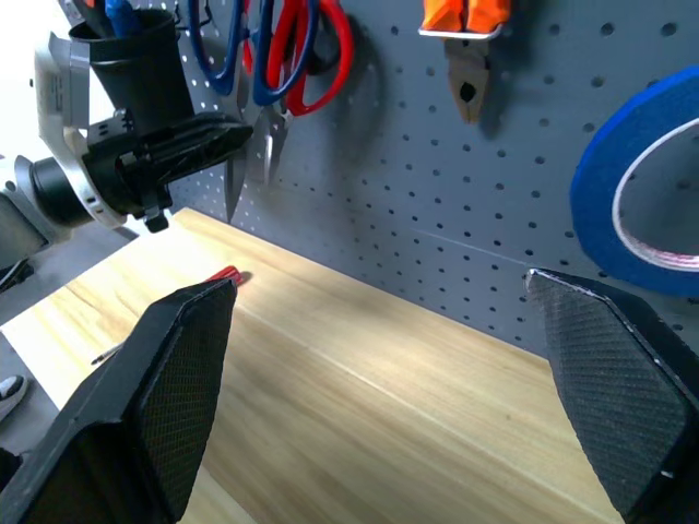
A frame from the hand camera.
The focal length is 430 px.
The depth of point (x=245, y=493) is 328 millimeters.
Point (x=368, y=164) and point (x=614, y=421) sit about 324 millimeters from each other.
The range from the camera to point (x=236, y=453) is 355 millimeters.
Of point (x=588, y=504) and point (x=614, y=421), nearest the camera position is point (x=614, y=421).
In the real scene, point (x=583, y=227) and point (x=438, y=484) are separated by 202 millimeters, point to point.
Looking through the camera, point (x=583, y=227) is about 227 millimeters away.
Comparing how far point (x=438, y=484) and point (x=368, y=164) are from the camera, the farther is point (x=368, y=164).
